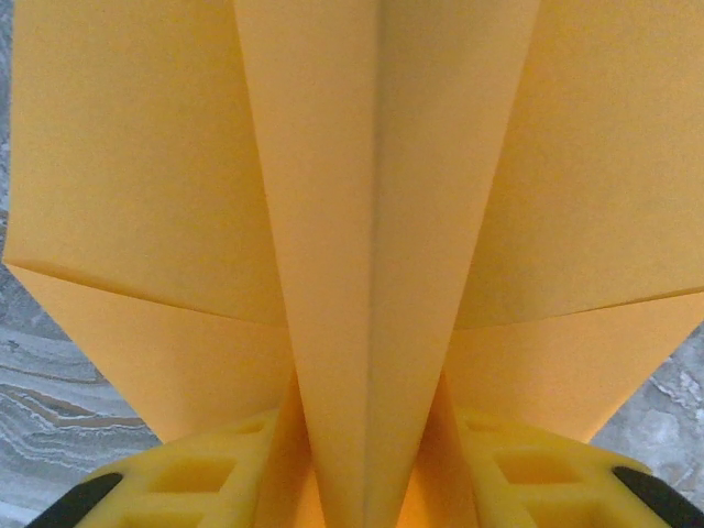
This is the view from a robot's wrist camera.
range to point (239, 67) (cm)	7.0
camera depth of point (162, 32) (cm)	6.9
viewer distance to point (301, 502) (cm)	8.4
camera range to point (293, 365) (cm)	8.3
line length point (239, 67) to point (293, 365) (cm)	5.4
